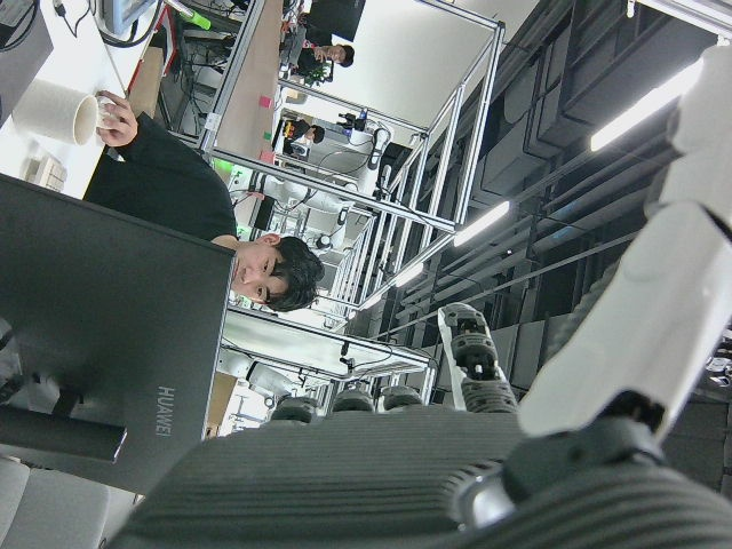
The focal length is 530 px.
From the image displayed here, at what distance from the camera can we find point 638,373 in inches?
2.84

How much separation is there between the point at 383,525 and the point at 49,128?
91.0 centimetres

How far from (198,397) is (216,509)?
23.04 inches

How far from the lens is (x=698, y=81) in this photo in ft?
0.281

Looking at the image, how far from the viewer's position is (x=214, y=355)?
0.578 m

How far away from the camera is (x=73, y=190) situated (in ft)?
3.446

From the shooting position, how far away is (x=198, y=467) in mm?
84

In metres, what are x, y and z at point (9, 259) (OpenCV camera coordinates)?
(-0.354, -0.019, 0.523)

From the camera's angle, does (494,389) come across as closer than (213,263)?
Yes

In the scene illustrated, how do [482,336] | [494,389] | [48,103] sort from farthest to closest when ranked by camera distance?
1. [48,103]
2. [482,336]
3. [494,389]

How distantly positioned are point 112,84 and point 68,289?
72.8 centimetres

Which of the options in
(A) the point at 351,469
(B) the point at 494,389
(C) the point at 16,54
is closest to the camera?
(A) the point at 351,469

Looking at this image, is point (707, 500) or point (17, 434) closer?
point (707, 500)

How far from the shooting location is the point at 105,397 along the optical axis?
24.96 inches

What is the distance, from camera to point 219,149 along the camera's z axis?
223.1 centimetres

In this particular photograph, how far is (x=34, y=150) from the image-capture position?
34.34 inches

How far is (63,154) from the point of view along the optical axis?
0.968 metres

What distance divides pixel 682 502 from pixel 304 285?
4.546 ft

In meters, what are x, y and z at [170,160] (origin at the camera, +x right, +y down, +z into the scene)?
(-0.520, -0.312, 1.403)

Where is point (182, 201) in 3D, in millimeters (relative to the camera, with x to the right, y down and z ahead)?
(-494, -205, 1418)

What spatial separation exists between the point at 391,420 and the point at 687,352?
0.167ft

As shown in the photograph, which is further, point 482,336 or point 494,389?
point 482,336

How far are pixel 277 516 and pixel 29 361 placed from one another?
26.02 inches
